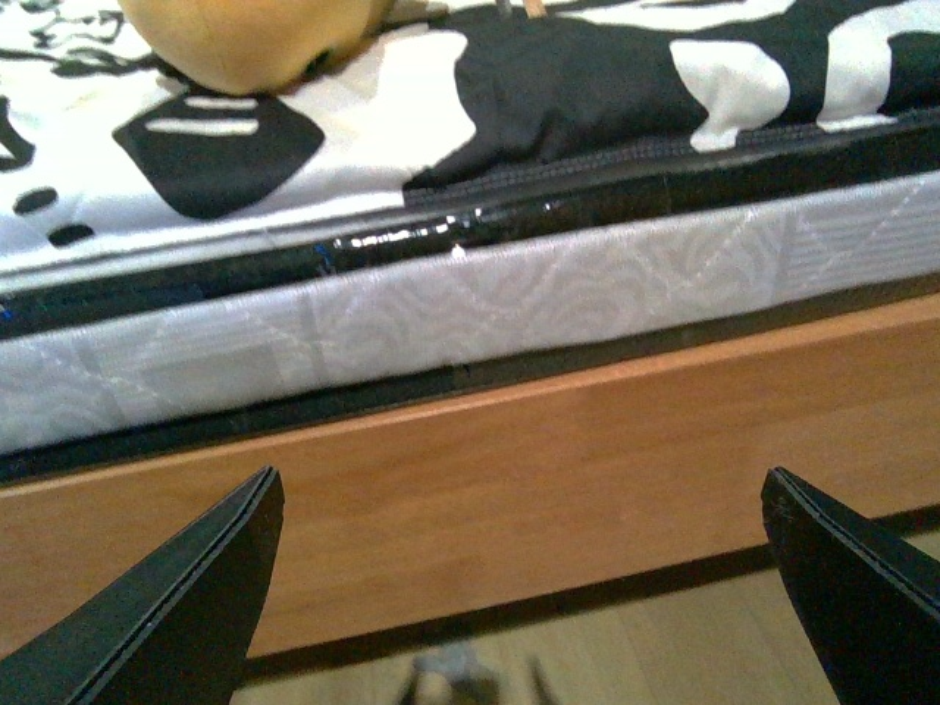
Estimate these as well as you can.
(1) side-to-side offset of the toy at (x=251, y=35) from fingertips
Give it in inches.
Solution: left: 3.5
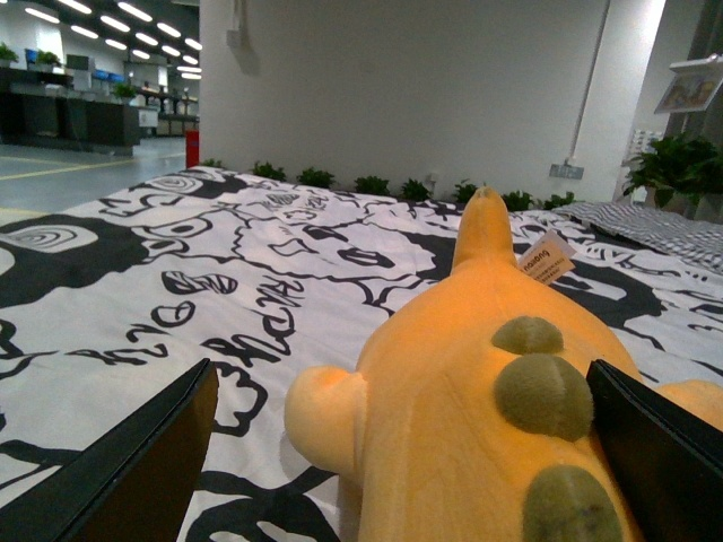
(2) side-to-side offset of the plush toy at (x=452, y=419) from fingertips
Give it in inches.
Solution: right: 0.6
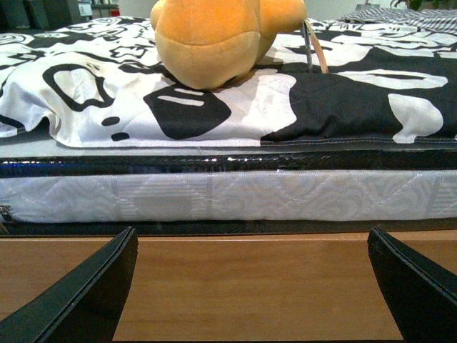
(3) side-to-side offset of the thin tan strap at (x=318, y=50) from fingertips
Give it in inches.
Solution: right: 3.8
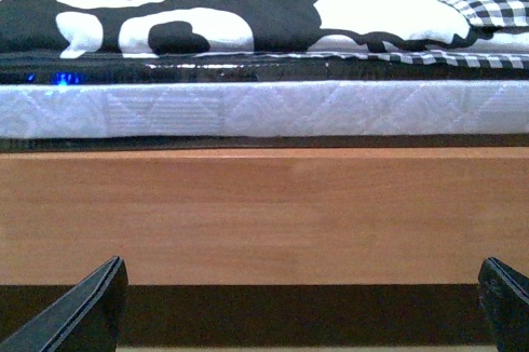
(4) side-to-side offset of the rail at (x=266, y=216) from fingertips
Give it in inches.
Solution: left: 0.3
